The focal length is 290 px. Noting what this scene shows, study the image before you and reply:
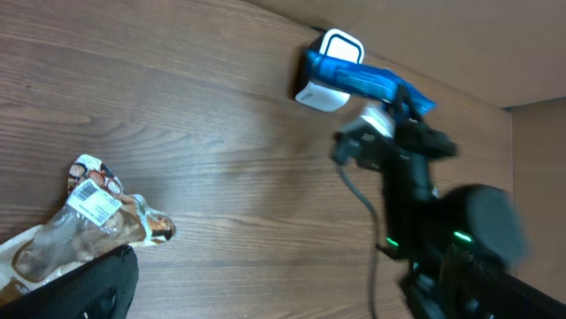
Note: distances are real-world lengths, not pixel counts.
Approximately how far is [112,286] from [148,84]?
407mm

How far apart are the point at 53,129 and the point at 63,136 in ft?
0.044

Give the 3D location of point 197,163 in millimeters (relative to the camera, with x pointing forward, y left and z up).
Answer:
(451, 137, -5)

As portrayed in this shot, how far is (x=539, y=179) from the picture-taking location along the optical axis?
86.1 centimetres

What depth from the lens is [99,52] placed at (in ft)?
1.301

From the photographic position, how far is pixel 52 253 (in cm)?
32.9

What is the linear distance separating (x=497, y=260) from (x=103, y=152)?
18.16 inches

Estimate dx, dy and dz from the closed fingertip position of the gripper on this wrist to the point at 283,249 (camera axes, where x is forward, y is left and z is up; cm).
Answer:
(41.7, 0.1, -12.5)

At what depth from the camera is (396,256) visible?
1.022 feet

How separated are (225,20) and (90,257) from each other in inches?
15.97

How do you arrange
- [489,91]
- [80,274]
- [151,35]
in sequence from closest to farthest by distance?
1. [80,274]
2. [151,35]
3. [489,91]

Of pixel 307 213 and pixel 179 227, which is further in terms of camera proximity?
pixel 307 213

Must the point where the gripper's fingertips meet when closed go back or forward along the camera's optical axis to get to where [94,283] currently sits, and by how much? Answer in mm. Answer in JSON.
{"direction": "back", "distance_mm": 24}

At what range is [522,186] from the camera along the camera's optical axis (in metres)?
0.894

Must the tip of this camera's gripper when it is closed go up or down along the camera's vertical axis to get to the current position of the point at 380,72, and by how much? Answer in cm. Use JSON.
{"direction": "up", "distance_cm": 14.8}

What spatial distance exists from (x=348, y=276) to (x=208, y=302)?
0.928 feet

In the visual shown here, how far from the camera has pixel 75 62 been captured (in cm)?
38.2

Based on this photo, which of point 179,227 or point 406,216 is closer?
point 406,216

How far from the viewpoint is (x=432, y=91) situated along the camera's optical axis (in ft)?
2.455

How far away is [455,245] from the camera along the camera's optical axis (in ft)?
0.820

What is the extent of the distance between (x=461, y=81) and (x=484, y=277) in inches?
32.74

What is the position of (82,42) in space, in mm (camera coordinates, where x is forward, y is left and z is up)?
(388, 276, 161)

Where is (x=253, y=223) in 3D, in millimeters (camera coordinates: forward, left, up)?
(489, 53, -107)

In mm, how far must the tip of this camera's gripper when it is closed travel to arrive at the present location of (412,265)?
262

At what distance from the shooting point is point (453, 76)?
0.726 m

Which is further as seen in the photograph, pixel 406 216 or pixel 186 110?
pixel 186 110

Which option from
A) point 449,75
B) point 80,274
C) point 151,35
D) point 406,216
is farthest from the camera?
point 449,75
